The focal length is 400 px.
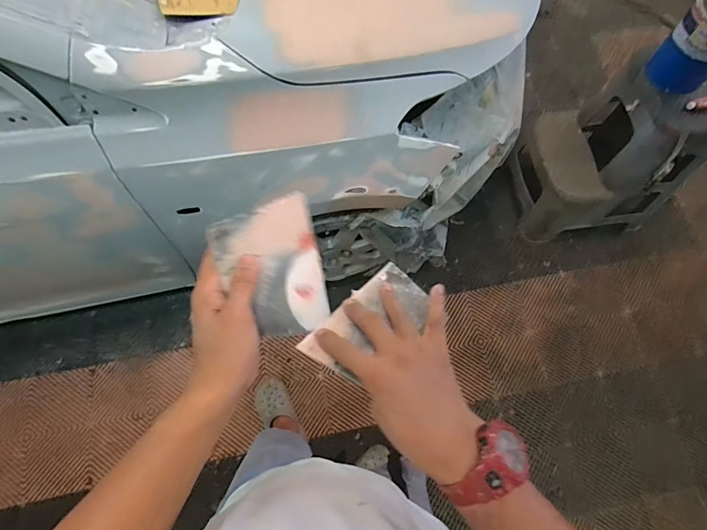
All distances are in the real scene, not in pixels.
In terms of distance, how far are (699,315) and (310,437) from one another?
1613mm

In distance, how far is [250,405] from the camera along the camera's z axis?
1.474 metres

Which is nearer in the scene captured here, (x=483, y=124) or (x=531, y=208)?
(x=483, y=124)

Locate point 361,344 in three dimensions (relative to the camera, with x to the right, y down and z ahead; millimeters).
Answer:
(9, 82, 413)

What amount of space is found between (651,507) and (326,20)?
5.843ft

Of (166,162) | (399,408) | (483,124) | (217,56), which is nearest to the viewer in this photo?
(399,408)

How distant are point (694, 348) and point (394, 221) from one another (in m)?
1.289

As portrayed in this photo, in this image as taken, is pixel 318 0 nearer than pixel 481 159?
Yes

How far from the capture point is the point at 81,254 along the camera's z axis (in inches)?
40.35

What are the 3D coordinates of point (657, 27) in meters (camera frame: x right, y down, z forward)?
(1.520, -1.189, 1.923)

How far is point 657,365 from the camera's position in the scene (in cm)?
143.8

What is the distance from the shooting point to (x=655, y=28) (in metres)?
1.921

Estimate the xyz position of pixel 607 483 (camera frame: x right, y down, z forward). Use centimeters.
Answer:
(82.9, 71.5, 126.6)

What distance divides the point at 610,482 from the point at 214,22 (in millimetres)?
1678

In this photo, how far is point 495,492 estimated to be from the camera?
32.1cm

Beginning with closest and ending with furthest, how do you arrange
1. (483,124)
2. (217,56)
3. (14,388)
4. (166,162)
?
1. (217,56)
2. (166,162)
3. (483,124)
4. (14,388)

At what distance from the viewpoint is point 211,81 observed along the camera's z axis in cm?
74.9

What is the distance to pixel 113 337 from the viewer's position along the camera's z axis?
65.26 inches

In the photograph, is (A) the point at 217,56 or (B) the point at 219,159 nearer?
(A) the point at 217,56

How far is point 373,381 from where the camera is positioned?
357mm

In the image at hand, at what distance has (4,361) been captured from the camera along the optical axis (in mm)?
1565

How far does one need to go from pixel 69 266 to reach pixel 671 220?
6.656ft

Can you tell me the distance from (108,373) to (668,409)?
2027 millimetres
